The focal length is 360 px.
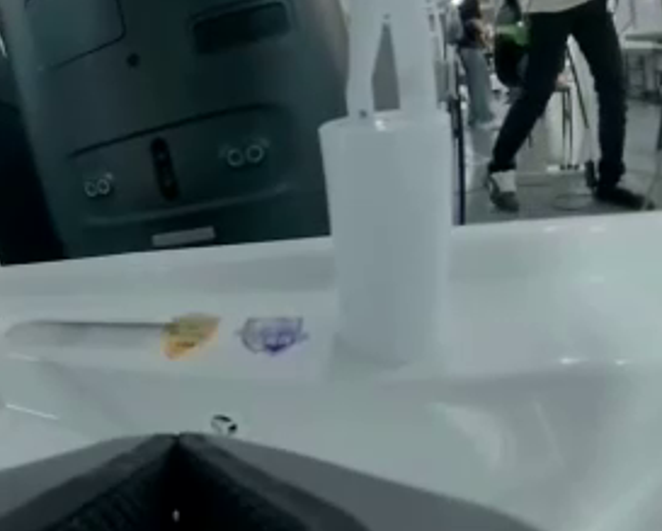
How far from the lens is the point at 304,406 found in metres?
0.19

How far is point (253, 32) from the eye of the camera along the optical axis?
398 mm

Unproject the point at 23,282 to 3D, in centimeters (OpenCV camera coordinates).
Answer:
(-29.8, 2.1, 27.5)

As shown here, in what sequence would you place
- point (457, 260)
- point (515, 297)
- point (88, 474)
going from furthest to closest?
point (457, 260), point (515, 297), point (88, 474)

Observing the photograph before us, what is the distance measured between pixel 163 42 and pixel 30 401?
435mm

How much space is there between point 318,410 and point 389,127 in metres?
0.14

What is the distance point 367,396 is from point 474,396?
0.05 m

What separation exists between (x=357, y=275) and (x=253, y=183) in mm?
333

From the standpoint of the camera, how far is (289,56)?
1.375 feet

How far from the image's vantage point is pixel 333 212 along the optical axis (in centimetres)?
17.2

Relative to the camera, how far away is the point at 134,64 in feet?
1.27

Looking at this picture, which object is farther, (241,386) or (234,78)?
(234,78)

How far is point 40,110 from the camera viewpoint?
0.41m

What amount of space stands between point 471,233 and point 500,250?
0.02 metres

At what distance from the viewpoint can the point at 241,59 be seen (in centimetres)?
40.7

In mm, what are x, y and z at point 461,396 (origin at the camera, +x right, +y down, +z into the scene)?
(64, 60, 178)

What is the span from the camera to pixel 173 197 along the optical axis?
468 mm

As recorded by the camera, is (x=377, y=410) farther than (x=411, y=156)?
Yes

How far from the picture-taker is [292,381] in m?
0.18

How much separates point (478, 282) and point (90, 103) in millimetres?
502

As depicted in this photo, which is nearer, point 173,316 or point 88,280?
point 173,316

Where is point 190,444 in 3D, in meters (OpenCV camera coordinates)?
(-0.035, 0.051, 0.091)

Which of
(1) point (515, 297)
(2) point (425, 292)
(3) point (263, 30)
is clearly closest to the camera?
(2) point (425, 292)
